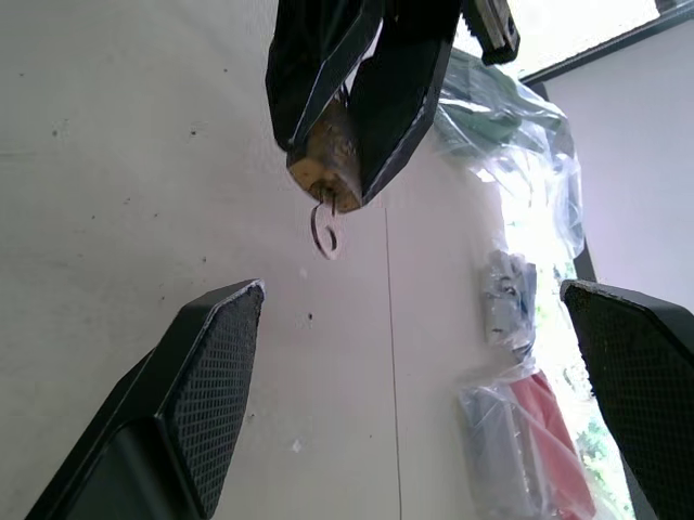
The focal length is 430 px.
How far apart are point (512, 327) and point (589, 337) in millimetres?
364

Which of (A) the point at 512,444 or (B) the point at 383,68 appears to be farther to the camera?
(A) the point at 512,444

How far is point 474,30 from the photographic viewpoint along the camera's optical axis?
14.0 centimetres

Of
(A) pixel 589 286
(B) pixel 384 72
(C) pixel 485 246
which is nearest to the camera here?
(A) pixel 589 286

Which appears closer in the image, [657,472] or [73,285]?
[657,472]

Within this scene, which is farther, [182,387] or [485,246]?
[485,246]

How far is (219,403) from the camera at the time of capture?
71mm

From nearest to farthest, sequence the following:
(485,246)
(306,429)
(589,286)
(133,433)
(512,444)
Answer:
(133,433)
(589,286)
(306,429)
(512,444)
(485,246)

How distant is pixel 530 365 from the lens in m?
0.404

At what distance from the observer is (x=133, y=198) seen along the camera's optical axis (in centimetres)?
15.7

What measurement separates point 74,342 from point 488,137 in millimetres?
485

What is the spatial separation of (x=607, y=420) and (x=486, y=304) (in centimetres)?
38.7

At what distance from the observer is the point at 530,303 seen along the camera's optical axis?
443 millimetres

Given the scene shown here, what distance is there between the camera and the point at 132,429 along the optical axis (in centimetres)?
5.5

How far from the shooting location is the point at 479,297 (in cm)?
45.7

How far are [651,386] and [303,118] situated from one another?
0.079 meters

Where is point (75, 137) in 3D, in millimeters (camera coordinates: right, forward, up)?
(-91, 145, 42)

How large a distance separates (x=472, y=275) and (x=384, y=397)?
0.236 meters

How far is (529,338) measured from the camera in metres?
0.427

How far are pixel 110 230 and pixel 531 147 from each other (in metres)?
0.535

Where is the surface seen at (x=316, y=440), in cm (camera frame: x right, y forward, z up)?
(-1.2, 19.7, -8.3)

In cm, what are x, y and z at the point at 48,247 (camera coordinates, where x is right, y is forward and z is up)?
(-8.9, 12.8, 0.4)

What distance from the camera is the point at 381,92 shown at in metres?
0.117
